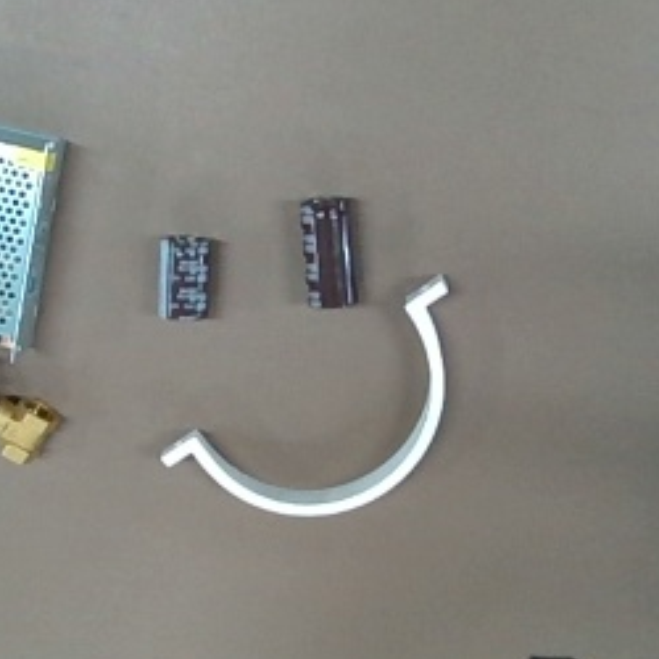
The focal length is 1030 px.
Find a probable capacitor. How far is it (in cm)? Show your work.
Position in the image: (328, 230)
Endpoints: (325, 196), (334, 306)
Apparent size = √((334 - 325)² + (306 - 196)²) = 110 px
Real size ≈ 6.3 cm
Distance from the camera = focal length × real size / apparent size = 1030 × 6.3 / 110 = 59.0 cm
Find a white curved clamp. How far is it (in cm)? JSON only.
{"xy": [307, 502], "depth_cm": 62.1}
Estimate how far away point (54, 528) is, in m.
0.65
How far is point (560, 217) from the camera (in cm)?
59.2
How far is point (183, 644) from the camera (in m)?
0.67
